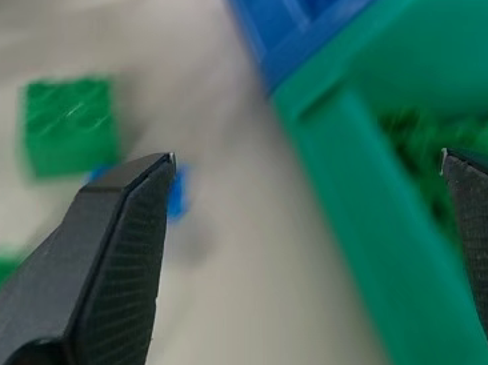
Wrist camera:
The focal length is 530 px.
The green block @ (71, 136) is roughly 3.1 cm across.
In camera coordinates, the green block @ (71, 136) has a depth of 18.0 cm.
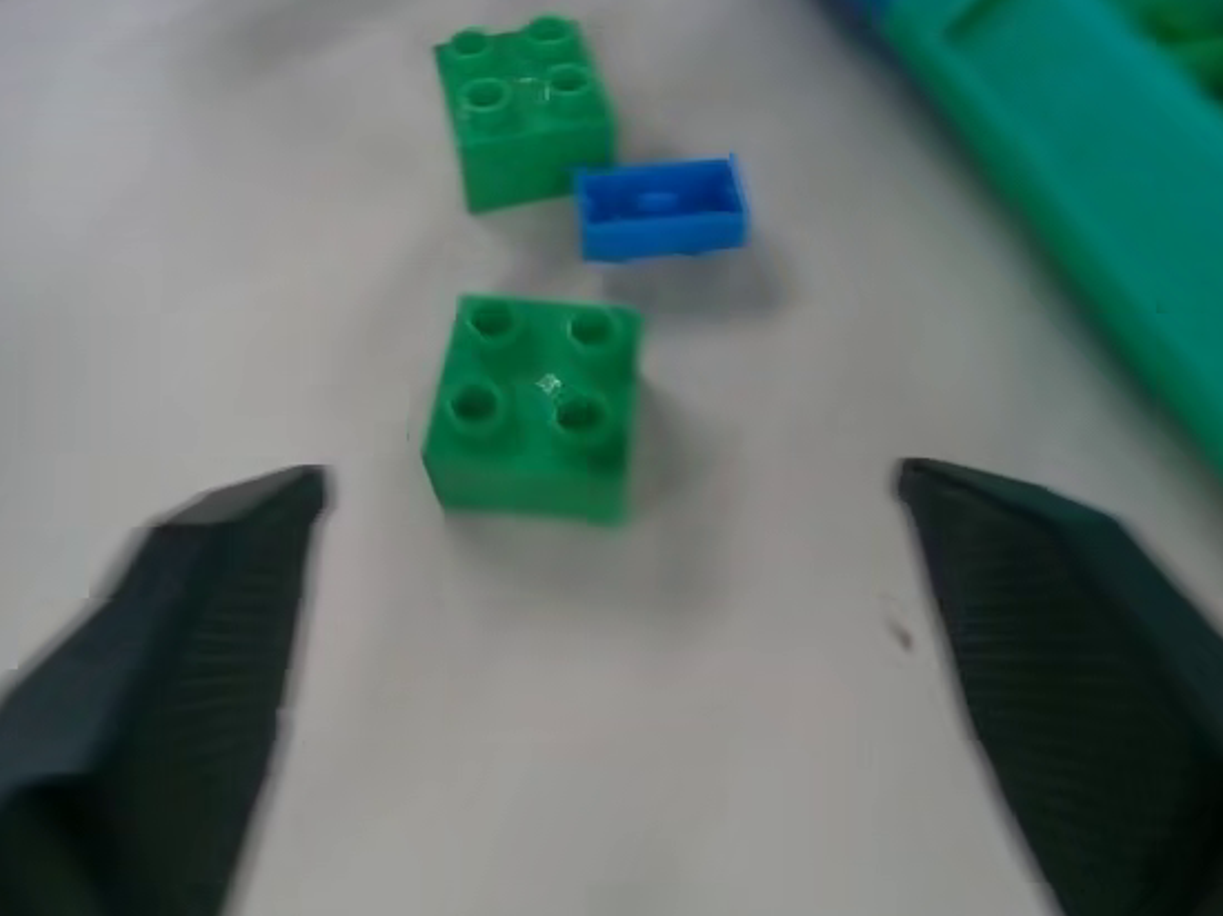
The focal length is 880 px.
In camera coordinates, the green block @ (530, 114) has a depth of 17.1 cm.
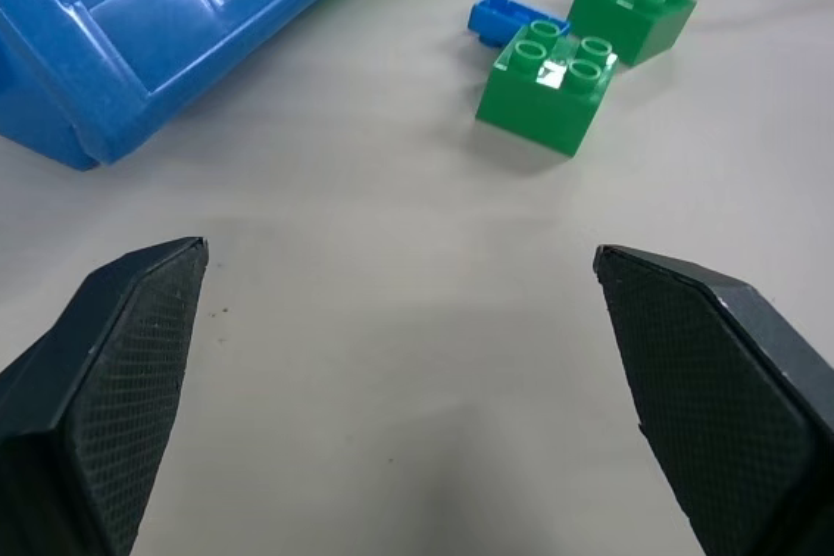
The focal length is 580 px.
In camera coordinates, the green block @ (547, 83) has a depth of 16.8 cm.
